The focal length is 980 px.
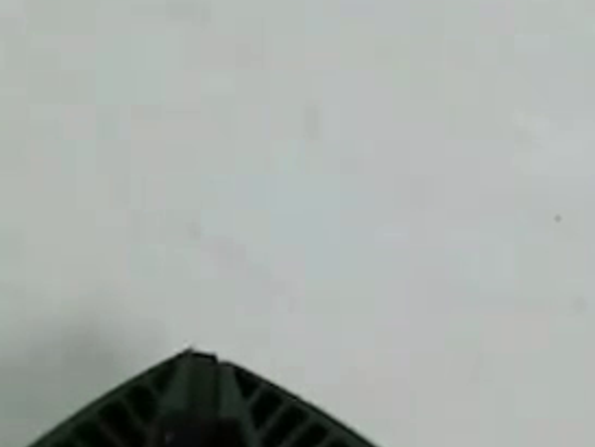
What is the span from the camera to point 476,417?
13.9cm

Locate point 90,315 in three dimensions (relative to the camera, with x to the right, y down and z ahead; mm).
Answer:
(-31, 14, 144)

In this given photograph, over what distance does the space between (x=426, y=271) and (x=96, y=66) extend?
0.194ft

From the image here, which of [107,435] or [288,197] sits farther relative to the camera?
[288,197]

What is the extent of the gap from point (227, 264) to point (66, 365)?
28 millimetres

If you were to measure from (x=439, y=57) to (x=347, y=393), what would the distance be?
52mm

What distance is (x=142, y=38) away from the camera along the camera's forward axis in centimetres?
15.2

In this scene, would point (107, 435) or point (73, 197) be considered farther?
point (73, 197)

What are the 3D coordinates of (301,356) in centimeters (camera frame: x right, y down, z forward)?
(0.1, 1.9, 14.1)

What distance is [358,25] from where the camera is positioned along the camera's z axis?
15.0 cm

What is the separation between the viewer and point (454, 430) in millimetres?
138

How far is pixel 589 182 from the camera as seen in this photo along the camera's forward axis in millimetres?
145

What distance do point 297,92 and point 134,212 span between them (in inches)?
1.20

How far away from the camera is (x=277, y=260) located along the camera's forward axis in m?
0.144

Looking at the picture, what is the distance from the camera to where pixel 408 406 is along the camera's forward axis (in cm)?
13.9

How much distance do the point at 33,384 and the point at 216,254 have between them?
0.108 ft

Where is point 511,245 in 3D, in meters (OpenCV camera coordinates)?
(0.031, 0.003, 0.144)

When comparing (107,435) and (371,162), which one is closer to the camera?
(107,435)

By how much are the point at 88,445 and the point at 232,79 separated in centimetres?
6.4

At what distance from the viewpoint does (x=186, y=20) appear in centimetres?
15.2

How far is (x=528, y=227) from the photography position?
0.144m
